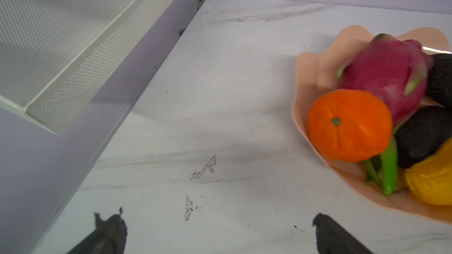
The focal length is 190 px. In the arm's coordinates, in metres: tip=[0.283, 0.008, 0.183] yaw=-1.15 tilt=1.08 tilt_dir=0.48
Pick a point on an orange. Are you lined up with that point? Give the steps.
Orange: at (348, 124)
Where the gripper would land if lowered vertically: (239, 245)
Offset right in the image ≈ 0.110 m
Offset up in the image ≈ 0.081 m
Image right, in the arm's axes = (cos(yaw), sin(yaw)) = (cos(-1.15), sin(-1.15)) = (0.408, -0.913)
Image up, in the arm's axes = (-sin(yaw), cos(yaw)) = (0.913, 0.408)
Move = offset right × image right + offset up × image up = 0.110 × (0.408, -0.913) + 0.081 × (0.913, 0.408) = (0.119, -0.067) m
Target = tip + move = (0.283, 0.008) + (0.119, -0.067) = (0.402, -0.059) m
Length of the move = √(0.119² + (-0.067)²) = 0.137 m
Lined up (within 0.02 m)? 0.137 ≥ 0.02, so no
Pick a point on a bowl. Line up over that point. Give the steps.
Bowl: at (316, 68)
Where the gripper would land if lowered vertically: (239, 245)
Offset right in the image ≈ 0.133 m
Offset up in the image ≈ 0.213 m
Image right, in the arm's axes = (cos(yaw), sin(yaw)) = (cos(-1.15), sin(-1.15)) = (0.408, -0.913)
Image up, in the arm's axes = (-sin(yaw), cos(yaw)) = (0.913, 0.408)
Move = offset right × image right + offset up × image up = 0.133 × (0.408, -0.913) + 0.213 × (0.913, 0.408) = (0.249, -0.035) m
Target = tip + move = (0.283, 0.008) + (0.249, -0.035) = (0.532, -0.027) m
Length of the move = √(0.249² + (-0.035)²) = 0.251 m
Lined up before the move (within 0.02 m)? 0.251 ≥ 0.02, so no
